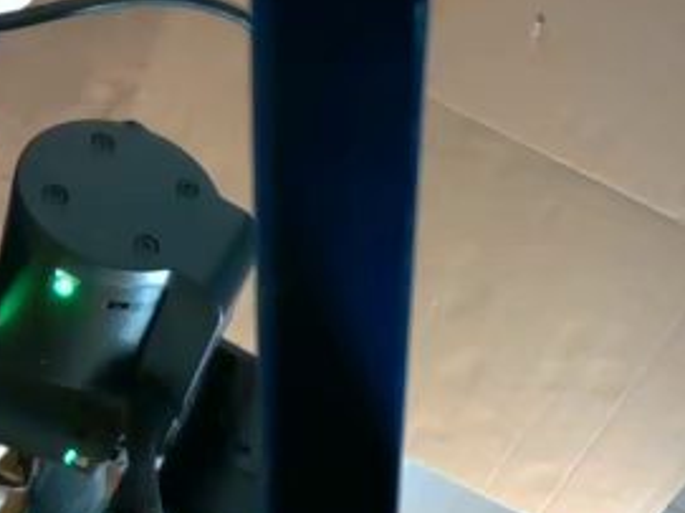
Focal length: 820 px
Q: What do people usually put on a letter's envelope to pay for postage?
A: A stamp
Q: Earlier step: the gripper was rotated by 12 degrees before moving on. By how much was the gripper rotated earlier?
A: 12 degrees
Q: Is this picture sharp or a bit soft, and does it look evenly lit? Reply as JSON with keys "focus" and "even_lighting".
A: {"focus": "a bit soft", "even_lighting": false}
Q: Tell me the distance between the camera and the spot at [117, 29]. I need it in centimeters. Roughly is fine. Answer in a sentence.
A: The z-distance from the camera to the spot at [117, 29] is 79 cm.
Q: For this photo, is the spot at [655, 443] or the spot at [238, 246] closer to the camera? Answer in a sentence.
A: Out of the spot at [655, 443] and the spot at [238, 246], closest to the camera is the spot at [238, 246].
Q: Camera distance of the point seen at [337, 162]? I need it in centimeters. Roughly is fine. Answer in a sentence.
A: The picture puts the point seen at [337, 162] at a depth of 5 cm.
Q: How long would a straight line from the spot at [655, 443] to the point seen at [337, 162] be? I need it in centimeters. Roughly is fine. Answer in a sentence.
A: The estimated distance from the point seen at [337, 162] to the spot at [655, 443] is 101 cm.
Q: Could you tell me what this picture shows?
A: A dark vertical bar stands in front of a tan, cardboard-like surface, with a black rounded mechanical part with small green lights on the left.
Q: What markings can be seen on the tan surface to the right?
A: Thin straight lines or creases
